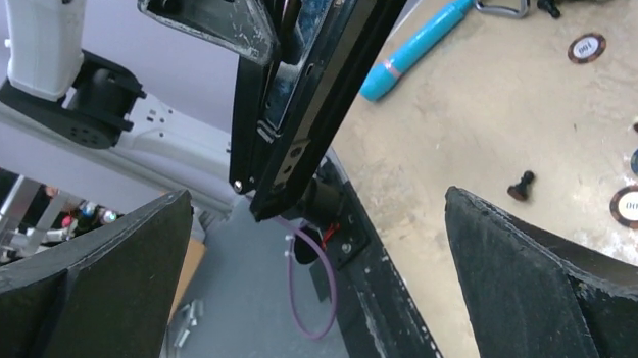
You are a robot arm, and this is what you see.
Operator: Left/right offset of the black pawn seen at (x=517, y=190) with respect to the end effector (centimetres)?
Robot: Looks like 21.1 centimetres right.
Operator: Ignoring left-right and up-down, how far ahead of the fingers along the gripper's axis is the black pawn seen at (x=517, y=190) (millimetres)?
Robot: Approx. 198 millimetres.
